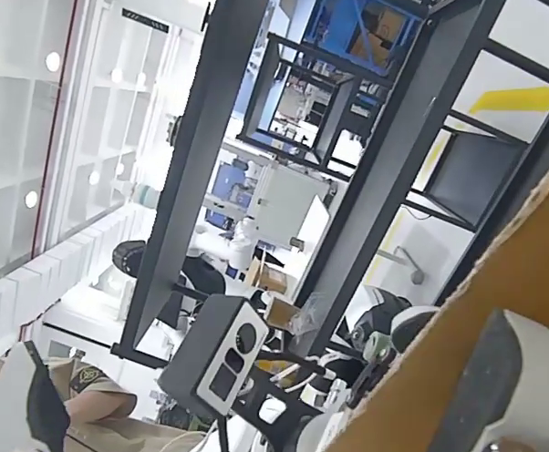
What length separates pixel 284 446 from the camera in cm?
26.3

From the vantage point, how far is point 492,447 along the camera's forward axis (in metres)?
0.068

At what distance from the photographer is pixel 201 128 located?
27.58 inches

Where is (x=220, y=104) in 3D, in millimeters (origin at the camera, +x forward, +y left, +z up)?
(769, 97, 198)

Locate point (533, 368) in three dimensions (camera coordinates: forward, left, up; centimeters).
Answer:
(7.5, -4.6, -2.6)

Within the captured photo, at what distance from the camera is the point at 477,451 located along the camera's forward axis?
0.071 m

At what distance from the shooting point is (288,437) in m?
0.265

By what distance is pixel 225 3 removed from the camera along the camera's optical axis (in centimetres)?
63.9

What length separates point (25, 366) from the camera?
0.316 ft

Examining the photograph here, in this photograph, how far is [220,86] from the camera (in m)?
0.732

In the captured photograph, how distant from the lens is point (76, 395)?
2.645 ft

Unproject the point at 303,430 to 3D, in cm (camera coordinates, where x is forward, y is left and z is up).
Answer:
(25.7, -1.6, -12.8)
